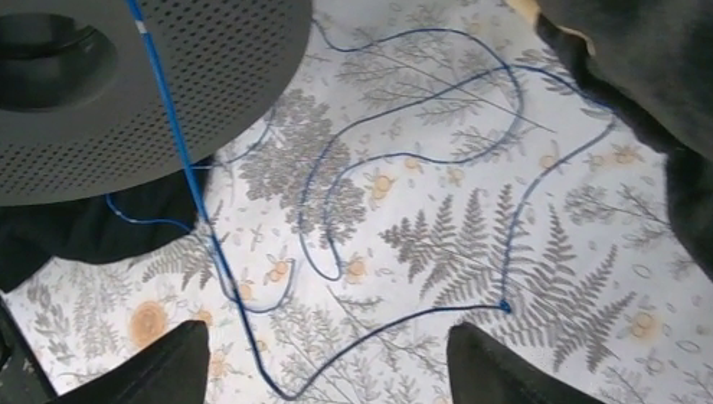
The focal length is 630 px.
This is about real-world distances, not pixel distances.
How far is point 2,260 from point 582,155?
1.586 ft

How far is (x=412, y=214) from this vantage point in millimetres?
414

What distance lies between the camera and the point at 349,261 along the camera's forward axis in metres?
0.427

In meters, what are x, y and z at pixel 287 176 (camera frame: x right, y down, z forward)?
(-0.052, -0.018, 0.467)

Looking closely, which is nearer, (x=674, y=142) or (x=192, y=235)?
(x=674, y=142)

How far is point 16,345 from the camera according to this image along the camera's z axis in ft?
1.847

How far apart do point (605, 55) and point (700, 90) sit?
6.3 cm

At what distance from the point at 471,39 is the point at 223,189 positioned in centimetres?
21.6

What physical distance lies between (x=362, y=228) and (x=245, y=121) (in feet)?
0.542

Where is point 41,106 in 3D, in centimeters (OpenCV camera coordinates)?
(-11.8, -3.6, 23.2)

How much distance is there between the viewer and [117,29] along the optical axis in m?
0.208

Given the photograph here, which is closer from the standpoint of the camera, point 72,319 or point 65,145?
point 65,145

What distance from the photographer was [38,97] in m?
0.232

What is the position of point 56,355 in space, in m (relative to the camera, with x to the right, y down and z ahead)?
(-0.269, 0.137, 0.537)

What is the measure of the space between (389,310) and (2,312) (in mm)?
410

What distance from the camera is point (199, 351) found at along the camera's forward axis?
0.134 m

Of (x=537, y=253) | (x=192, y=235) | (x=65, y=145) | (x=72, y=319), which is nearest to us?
(x=65, y=145)

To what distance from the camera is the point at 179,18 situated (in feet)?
0.697

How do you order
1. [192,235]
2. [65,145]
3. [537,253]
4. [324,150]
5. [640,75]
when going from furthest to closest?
[192,235] → [324,150] → [537,253] → [640,75] → [65,145]

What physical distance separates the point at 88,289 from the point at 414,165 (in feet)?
1.033

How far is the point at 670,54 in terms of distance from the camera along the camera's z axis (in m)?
0.255

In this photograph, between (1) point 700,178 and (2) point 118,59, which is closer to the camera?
(2) point 118,59

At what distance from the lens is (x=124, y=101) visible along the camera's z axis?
0.241m
